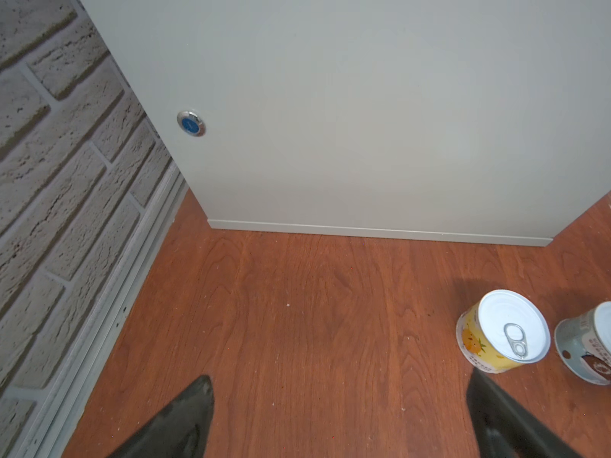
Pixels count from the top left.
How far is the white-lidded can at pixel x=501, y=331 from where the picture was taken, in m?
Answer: Roughly 0.279 meters.
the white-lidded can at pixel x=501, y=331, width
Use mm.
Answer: I'd put it at 94 millimeters.
